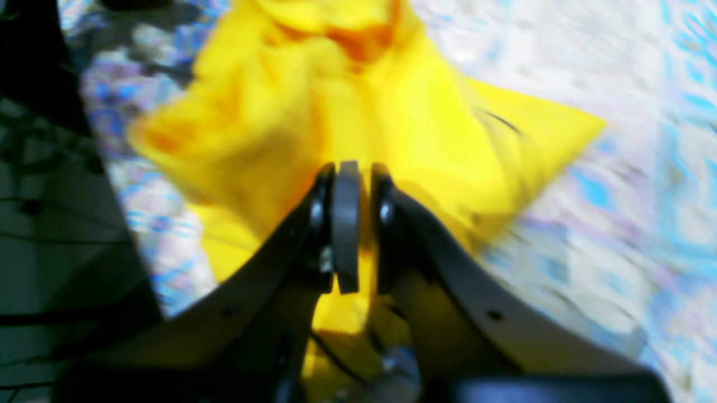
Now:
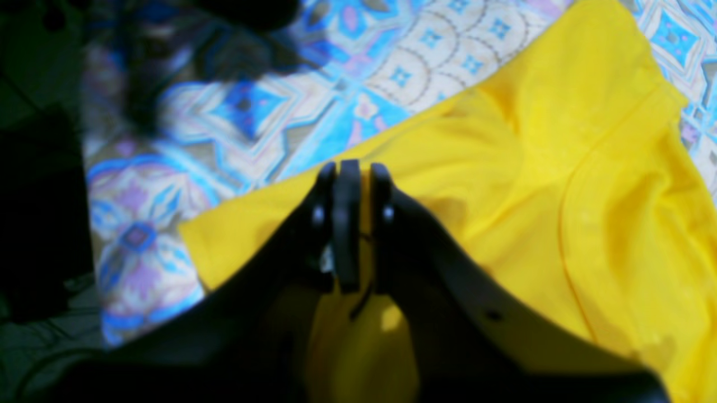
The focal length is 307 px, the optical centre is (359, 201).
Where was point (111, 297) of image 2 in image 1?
[150, 265]
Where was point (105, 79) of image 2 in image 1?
[114, 141]
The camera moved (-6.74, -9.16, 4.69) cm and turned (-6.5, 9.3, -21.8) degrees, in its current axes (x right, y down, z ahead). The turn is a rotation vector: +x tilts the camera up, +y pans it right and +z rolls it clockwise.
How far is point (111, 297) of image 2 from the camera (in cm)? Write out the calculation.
Same point in image 1: (150, 265)
Lens distortion: small
Without the rotation = (150, 265) rotated by (6.5, -9.3, 21.8) degrees = (65, 133)
Disparity in y = 133 - 297 = -164 px
Pixels from centre = 133 - 201 = -68 px
Depth = (focal length * move down - pixels from centre * move ahead) / disparity = (307 * (-9.16) - (-68) * 4.69) / (-164) = (-2812.12 - (-318.92)) / (-164) = -2493.2 / (-164) = 15.2 cm
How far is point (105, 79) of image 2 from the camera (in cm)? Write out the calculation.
Same point in image 1: (114, 141)
Lens distortion: small
Without the rotation = (114, 141) rotated by (6.5, -9.3, 21.8) degrees = (63, -26)
Disparity in y = -26 - 79 = -105 px
Pixels from centre = -26 - 201 = -227 px
Depth = (focal length * move down - pixels from centre * move ahead) / disparity = (307 * (-9.16) - (-227) * 4.69) / (-105) = (-2812.12 - (-1064.63)) / (-105) = -1747.49 / (-105) = 16.6 cm
